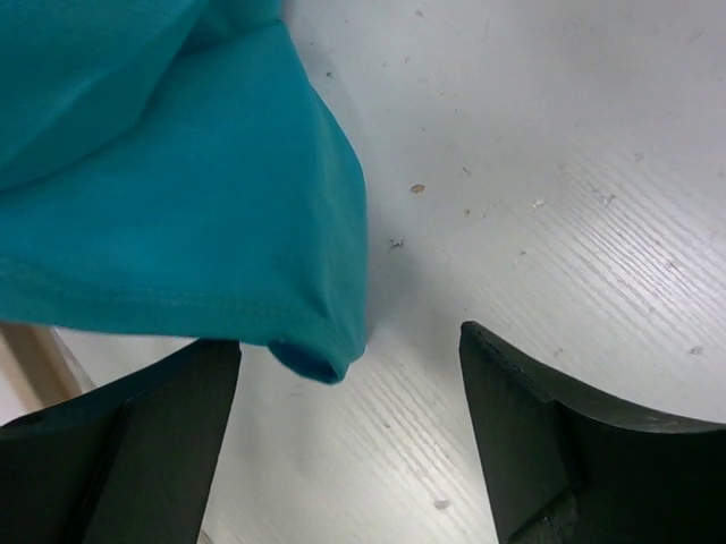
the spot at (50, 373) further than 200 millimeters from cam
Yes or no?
yes
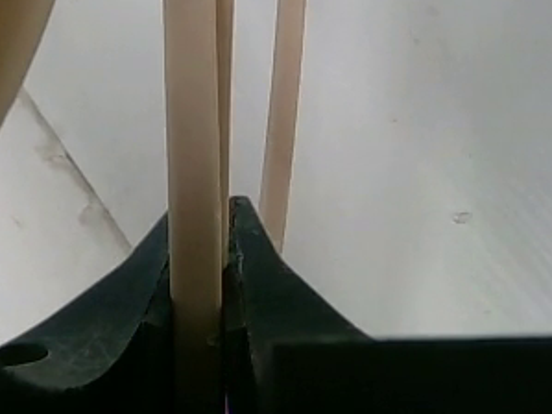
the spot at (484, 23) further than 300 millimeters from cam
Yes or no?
no
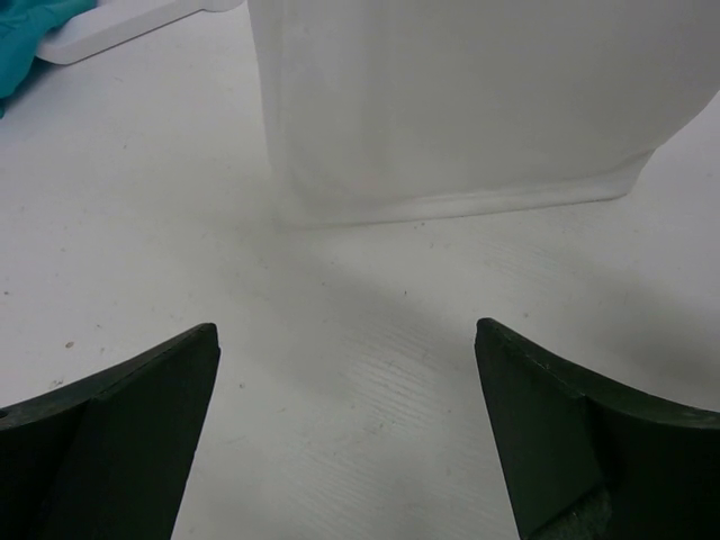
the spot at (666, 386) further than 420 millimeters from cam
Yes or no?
no
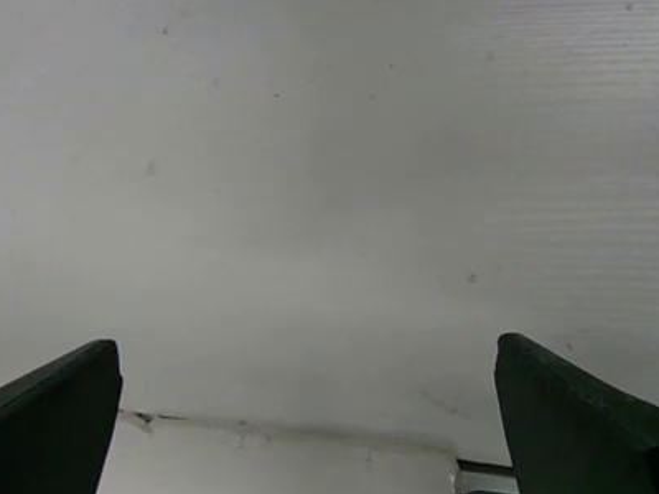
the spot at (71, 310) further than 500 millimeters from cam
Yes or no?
no
